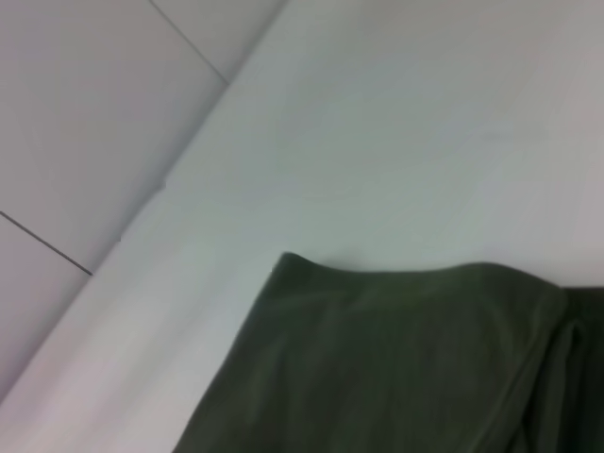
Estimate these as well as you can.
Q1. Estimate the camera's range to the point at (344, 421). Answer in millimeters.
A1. 350

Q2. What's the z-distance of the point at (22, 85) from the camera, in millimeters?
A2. 742

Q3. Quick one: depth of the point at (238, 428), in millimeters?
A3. 404

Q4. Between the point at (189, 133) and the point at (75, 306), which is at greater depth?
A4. point at (189, 133)

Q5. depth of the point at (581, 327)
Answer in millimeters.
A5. 286

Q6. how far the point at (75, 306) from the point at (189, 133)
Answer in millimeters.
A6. 316

